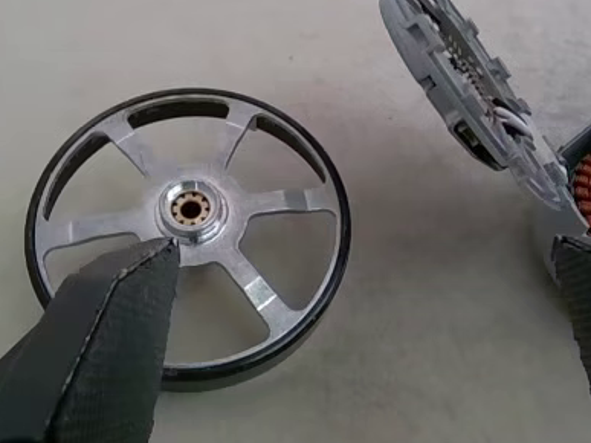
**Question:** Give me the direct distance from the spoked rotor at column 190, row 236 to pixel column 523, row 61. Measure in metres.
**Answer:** Approximately 0.200 metres.

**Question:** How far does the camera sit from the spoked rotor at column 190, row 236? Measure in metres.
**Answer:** Approximately 0.152 metres.

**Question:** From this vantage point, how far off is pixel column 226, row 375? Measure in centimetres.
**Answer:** Approximately 14.5 centimetres.

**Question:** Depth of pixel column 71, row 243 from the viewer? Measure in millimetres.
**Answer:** Approximately 153 millimetres.

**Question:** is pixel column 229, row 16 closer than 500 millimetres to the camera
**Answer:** Yes.

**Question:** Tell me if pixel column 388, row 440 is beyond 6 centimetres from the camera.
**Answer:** Yes.

